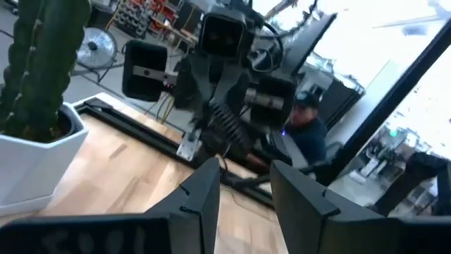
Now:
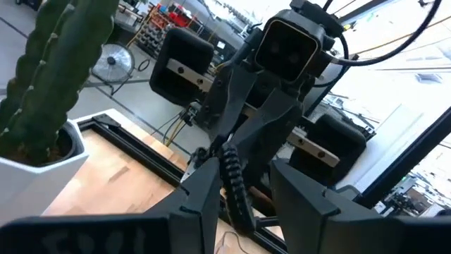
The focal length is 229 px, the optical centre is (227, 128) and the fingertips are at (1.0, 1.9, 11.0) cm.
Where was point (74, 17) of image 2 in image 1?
[54, 3]
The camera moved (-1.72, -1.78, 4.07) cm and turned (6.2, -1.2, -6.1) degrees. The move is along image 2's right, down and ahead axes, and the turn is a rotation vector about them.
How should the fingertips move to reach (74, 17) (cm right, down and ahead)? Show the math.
Match in image 1: (54, 3)
Lens distortion: small
With the camera's turn undone = (54, 3) rotated by (-6.2, 1.2, 6.1) degrees = (82, 19)
Shift in x = 82 - 74 = 8 px, too small to triangulate
Estimated depth ~ 23.4 cm
Right of the camera ~ -15.9 cm
Down from the camera ~ -11.5 cm
From the fingertips = (right, down, depth) - fingertips = (-15.9, -11.5, 23.4) - (1.0, 1.9, 11.0) = (-16.9, -13.4, 12.4) cm
Is that point where the fingertips would close? no
